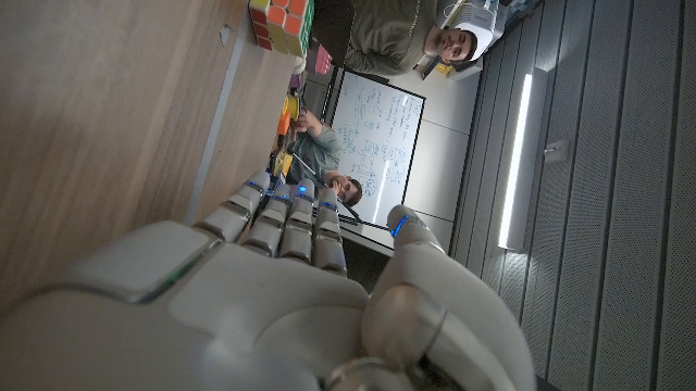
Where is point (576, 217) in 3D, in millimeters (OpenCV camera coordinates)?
(1362, 88, 1405)

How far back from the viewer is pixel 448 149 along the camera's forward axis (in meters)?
2.586

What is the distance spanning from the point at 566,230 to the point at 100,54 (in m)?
1.974

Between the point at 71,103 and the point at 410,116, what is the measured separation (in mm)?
2331

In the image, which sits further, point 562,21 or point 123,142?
point 562,21

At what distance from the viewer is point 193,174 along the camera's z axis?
21.5 centimetres

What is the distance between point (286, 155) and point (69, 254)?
2.874ft

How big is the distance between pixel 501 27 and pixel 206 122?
3192 millimetres

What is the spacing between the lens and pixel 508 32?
246.1cm

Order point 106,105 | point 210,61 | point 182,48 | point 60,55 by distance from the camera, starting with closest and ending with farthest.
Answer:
point 60,55 → point 106,105 → point 182,48 → point 210,61

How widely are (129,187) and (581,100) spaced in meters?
2.265

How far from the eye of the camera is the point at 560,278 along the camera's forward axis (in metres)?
1.404

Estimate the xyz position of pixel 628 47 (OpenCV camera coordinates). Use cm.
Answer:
(162.8, -81.6, 138.0)

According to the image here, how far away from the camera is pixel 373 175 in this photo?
2.111 m

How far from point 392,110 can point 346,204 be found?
1003mm

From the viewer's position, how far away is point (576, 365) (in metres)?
1.222

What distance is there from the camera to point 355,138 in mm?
2129

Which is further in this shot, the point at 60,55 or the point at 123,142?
the point at 123,142

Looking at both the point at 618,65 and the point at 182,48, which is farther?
the point at 618,65

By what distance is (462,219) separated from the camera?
93.76 inches

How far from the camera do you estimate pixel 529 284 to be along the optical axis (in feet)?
5.150

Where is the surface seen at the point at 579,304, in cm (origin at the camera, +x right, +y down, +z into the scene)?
(125.6, 50.9, 128.4)

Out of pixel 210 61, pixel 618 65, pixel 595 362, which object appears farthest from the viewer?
pixel 618 65
